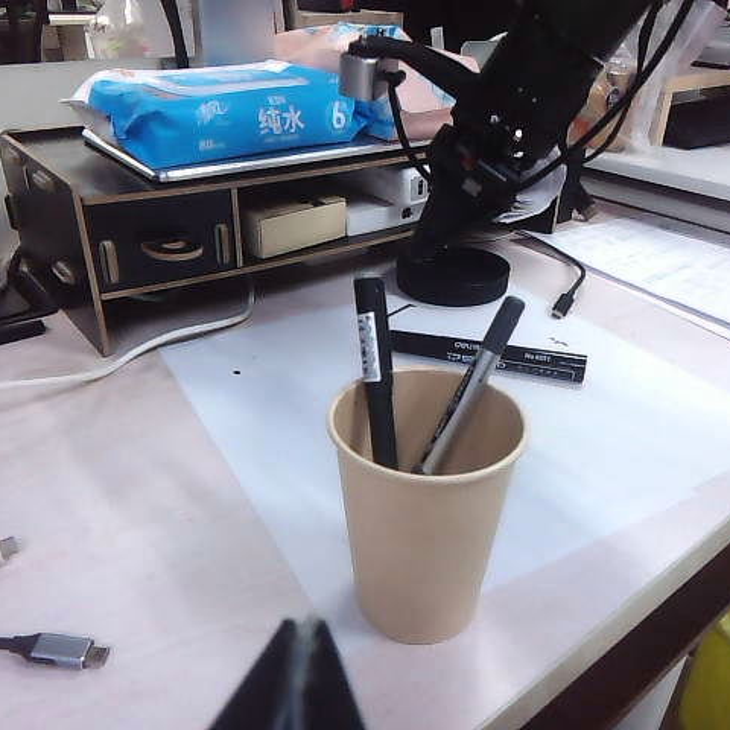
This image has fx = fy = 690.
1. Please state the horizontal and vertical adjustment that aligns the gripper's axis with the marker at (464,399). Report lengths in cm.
right by 4.3 cm, down by 6.3 cm
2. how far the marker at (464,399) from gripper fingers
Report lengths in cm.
approximately 18.4 cm
